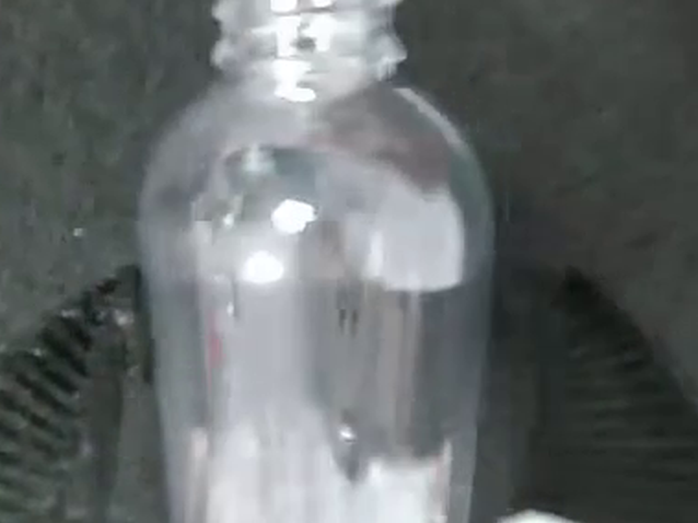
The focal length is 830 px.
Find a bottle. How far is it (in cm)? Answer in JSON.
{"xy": [317, 242], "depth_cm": 10.7}
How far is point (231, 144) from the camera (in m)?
0.11
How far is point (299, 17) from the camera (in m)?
0.11
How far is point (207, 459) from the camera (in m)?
0.12
